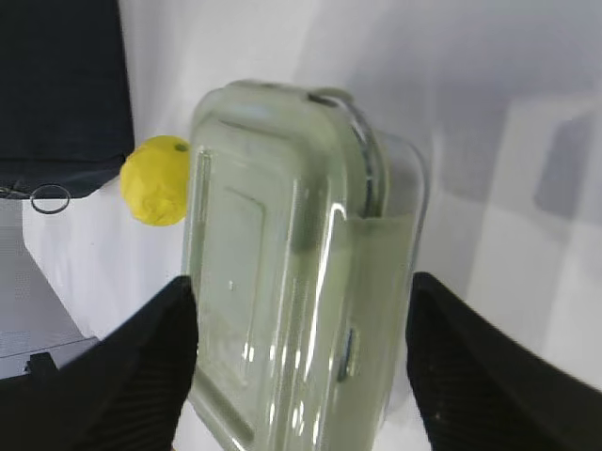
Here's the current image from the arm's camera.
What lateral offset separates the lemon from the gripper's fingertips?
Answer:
8.5 centimeters to the left
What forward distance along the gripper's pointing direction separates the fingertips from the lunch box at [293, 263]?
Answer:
approx. 3.2 centimeters
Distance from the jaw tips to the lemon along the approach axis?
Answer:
approx. 16.9 centimeters
